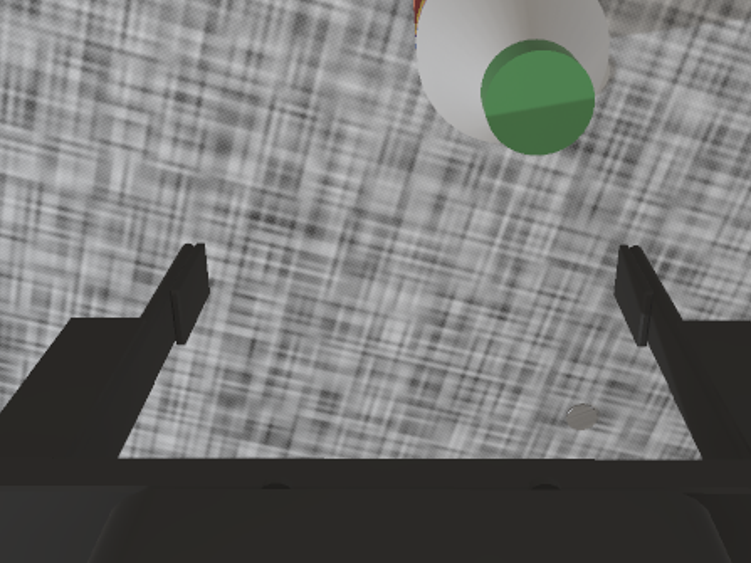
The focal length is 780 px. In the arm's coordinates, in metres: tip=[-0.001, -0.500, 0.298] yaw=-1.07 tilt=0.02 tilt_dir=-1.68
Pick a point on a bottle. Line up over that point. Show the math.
Bottle: at (494, 17)
Spot straight below the gripper: (407, 34)
Error right in the image ≈ 0.026 m
Error up in the image ≈ 0.039 m
Image right, in the arm's axes = (cos(yaw), sin(yaw)) = (cos(-1.07), sin(-1.07)) = (0.480, -0.877)
Image up, in the arm's axes = (-sin(yaw), cos(yaw)) = (0.877, 0.480)
Move = error right × image right + error up × image up = 0.026 × (0.480, -0.877) + 0.039 × (0.877, 0.480) = (0.047, -0.004) m
Target = tip + move = (-0.001, -0.500) + (0.047, -0.004) = (0.046, -0.504) m
Distance to move = √(0.047² + (-0.004)²) = 0.047 m
Lined up before the move (within 0.02 m)? 0.047 ≥ 0.02, so no
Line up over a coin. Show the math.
Coin: at (582, 417)
Spot straight below the gripper: (407, 34)
Error right in the image ≈ 0.108 m
Error up in the image ≈ -0.237 m
Image right, in the arm's axes = (cos(yaw), sin(yaw)) = (cos(-1.07), sin(-1.07)) = (0.480, -0.877)
Image up, in the arm's axes = (-sin(yaw), cos(yaw)) = (0.877, 0.480)
Move = error right × image right + error up × image up = 0.108 × (0.480, -0.877) + (-0.237) × (0.877, 0.480) = (-0.156, -0.208) m
Target = tip + move = (-0.001, -0.500) + (-0.156, -0.208) = (-0.157, -0.708) m
Distance to move = √((-0.156)² + (-0.208)²) = 0.260 m
Lined up before the move (within 0.02 m)? 0.260 ≥ 0.02, so no
